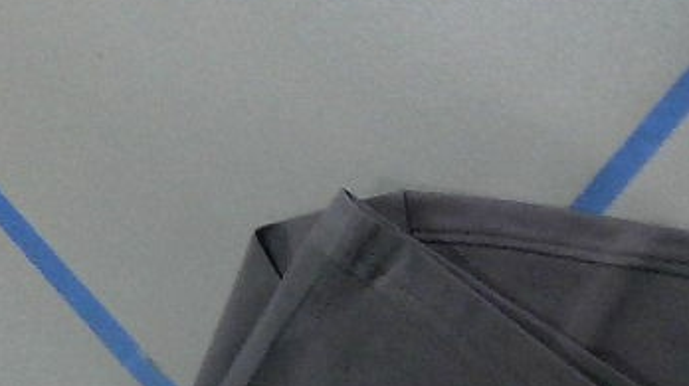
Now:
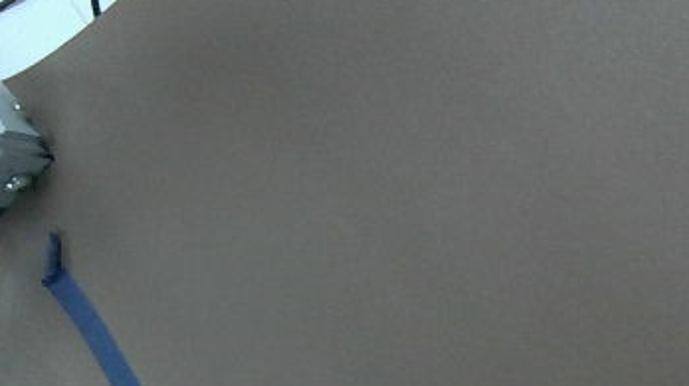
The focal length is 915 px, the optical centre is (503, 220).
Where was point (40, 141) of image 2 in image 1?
out of view
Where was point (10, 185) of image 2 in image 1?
out of view
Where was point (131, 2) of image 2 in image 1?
out of view
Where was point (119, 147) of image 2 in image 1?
out of view
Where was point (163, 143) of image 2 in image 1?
out of view
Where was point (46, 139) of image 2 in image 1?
out of view
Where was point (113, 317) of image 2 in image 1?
out of view
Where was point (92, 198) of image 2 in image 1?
out of view
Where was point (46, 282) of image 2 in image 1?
out of view
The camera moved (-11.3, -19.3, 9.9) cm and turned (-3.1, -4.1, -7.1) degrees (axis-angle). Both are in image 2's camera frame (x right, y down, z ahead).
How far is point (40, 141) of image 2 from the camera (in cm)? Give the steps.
In image 1: out of view, so can't triangulate
Depth ≈ 32.1 cm
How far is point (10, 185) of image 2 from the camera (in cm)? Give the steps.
In image 1: out of view, so can't triangulate
Depth ≈ 32.0 cm
